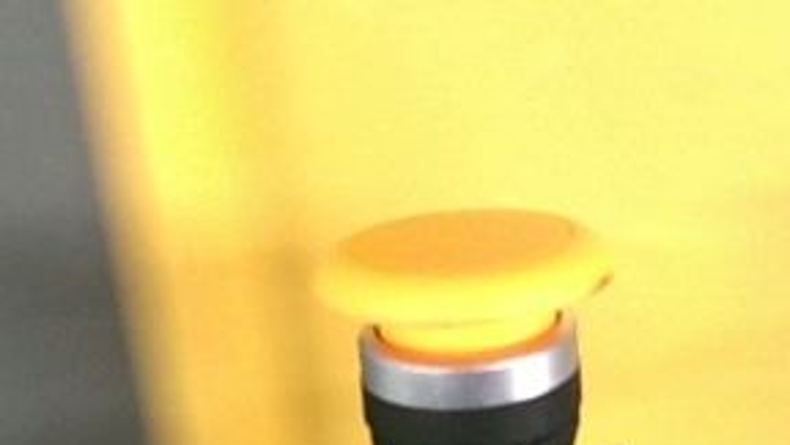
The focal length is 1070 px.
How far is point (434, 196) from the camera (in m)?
0.293
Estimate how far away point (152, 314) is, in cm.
29.2
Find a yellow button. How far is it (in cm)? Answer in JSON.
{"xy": [451, 287], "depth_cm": 14.0}
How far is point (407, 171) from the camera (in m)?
0.291
